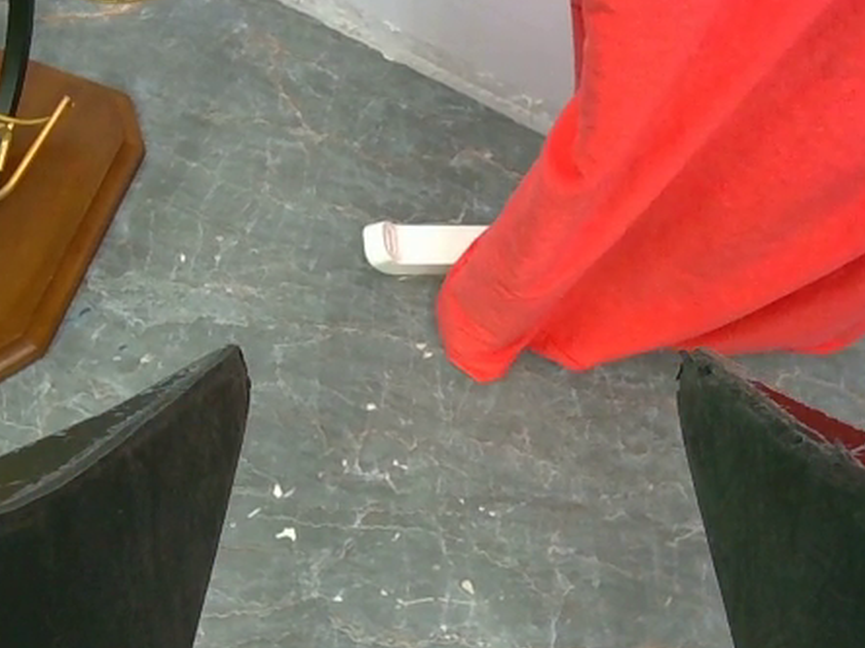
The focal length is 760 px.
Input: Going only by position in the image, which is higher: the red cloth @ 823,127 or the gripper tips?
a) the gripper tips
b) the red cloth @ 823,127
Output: b
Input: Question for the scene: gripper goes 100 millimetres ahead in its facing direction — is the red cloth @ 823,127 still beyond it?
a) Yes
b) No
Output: a
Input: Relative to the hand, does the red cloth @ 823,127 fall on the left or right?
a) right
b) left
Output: a
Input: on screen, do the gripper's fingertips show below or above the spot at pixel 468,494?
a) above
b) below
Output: a
